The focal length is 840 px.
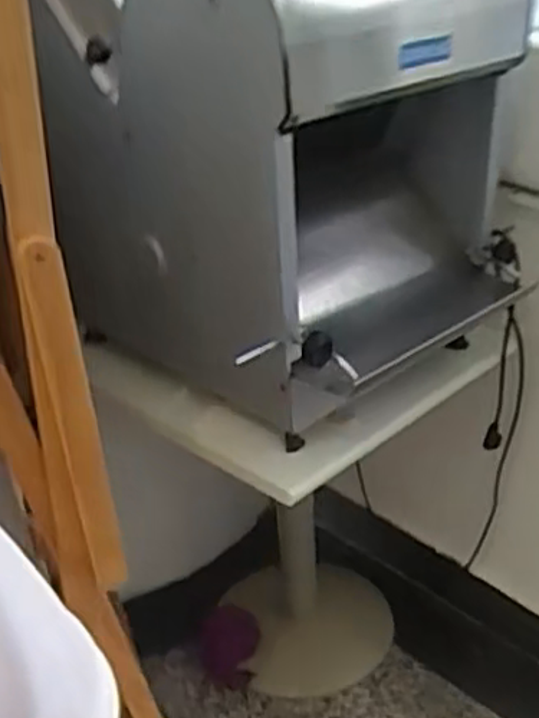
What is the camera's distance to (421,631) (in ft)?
6.400

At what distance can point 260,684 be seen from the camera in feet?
5.849

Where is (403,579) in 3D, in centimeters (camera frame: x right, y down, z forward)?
(33.5, 55.6, 205.6)

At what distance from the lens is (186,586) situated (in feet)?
6.784

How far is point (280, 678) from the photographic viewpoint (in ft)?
5.874

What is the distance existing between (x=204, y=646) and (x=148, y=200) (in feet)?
3.410

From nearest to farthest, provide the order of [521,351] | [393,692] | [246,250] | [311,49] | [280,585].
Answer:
[311,49], [246,250], [521,351], [393,692], [280,585]

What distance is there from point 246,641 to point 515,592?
0.634m

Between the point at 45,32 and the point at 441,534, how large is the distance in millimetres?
1238

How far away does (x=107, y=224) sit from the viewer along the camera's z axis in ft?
4.666

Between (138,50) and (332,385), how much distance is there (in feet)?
1.650

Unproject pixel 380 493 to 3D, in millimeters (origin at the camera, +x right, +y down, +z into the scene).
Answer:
(269, 327, 2025)

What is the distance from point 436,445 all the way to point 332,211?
2.070 feet

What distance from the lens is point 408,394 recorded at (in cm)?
130.8

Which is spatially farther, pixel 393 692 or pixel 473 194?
pixel 393 692

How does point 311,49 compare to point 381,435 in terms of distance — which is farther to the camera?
point 381,435

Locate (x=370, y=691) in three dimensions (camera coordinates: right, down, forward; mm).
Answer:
(213, 721, 1729)

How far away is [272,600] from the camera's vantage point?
6.454 ft

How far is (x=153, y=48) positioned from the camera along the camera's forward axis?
1.211 meters

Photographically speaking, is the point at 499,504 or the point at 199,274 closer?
the point at 199,274

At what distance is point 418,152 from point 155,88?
15.77 inches

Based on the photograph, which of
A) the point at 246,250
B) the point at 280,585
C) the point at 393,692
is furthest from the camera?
the point at 280,585

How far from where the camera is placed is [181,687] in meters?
1.779
